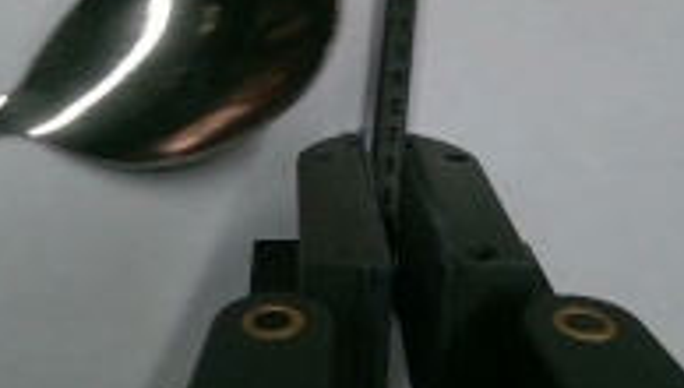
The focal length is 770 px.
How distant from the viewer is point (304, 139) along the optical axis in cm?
11.3

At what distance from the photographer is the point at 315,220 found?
0.084 m

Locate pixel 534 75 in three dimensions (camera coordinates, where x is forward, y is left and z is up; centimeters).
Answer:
(13.0, -3.3, 2.0)

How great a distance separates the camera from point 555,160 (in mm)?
125

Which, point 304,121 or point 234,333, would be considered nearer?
point 234,333

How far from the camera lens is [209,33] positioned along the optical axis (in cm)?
11.1

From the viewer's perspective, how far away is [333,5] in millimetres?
109

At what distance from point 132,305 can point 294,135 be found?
34 mm

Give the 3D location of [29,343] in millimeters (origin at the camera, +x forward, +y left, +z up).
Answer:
(106, 43, -21)

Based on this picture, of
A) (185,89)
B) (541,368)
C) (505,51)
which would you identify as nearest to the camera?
(541,368)

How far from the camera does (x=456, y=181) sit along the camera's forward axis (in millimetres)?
90

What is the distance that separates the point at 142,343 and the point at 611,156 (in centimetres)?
7.9

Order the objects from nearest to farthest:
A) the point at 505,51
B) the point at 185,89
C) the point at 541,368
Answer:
1. the point at 541,368
2. the point at 185,89
3. the point at 505,51

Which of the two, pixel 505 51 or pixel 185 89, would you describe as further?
pixel 505 51

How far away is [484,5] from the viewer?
134 mm

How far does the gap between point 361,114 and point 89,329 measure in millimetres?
51

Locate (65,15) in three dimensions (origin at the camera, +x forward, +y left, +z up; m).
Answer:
(0.117, 0.043, 0.028)

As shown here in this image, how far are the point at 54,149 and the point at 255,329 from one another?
0.202 ft

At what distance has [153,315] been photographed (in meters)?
0.109

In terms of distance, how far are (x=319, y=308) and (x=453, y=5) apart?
0.258ft

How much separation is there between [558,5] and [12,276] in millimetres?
101

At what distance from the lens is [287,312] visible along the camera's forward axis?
0.072 meters

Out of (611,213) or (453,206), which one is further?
(611,213)
